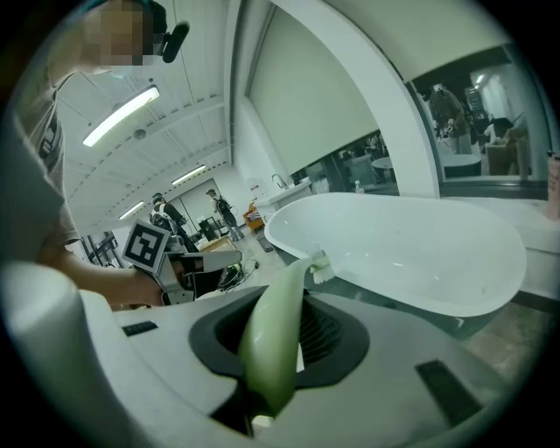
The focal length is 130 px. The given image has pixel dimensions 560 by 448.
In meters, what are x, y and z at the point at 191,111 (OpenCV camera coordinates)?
(-1.518, -1.896, 1.596)

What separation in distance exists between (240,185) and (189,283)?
219.67 inches

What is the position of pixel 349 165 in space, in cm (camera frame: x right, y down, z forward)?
(74.2, -60.9, 125.9)

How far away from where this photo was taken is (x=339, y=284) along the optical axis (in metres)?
0.371

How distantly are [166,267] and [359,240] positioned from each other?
3.378 ft

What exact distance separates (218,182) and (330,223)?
5286mm

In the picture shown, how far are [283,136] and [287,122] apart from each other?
232 millimetres

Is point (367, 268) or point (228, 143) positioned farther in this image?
point (228, 143)

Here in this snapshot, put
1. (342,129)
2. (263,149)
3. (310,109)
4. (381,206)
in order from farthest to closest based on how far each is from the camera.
(263,149), (310,109), (342,129), (381,206)

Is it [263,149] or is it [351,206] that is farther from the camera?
[263,149]

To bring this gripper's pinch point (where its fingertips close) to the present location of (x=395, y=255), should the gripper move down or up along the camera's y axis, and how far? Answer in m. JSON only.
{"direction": "down", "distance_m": 0.149}

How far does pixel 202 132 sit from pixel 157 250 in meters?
3.681

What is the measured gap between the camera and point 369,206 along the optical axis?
2.505ft

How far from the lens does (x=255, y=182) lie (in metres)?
2.884

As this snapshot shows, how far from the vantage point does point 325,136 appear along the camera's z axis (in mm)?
1020

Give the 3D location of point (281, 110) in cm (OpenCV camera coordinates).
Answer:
(1.3, -132.0, 128.5)

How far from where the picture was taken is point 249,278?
1592mm

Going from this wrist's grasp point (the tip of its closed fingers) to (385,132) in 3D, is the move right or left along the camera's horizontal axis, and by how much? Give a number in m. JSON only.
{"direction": "right", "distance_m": 0.559}

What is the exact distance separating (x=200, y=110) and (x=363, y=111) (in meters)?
2.467

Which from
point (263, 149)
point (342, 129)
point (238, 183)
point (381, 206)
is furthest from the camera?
point (238, 183)

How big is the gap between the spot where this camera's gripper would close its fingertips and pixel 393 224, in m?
0.863

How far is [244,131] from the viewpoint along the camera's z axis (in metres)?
2.205

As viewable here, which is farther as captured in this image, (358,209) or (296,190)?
(296,190)

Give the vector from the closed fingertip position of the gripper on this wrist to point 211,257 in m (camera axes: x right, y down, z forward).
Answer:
(-0.104, 0.004, 0.090)

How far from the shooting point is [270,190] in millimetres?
2565

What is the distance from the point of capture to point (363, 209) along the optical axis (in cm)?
80.6

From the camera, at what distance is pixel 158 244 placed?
0.152 m
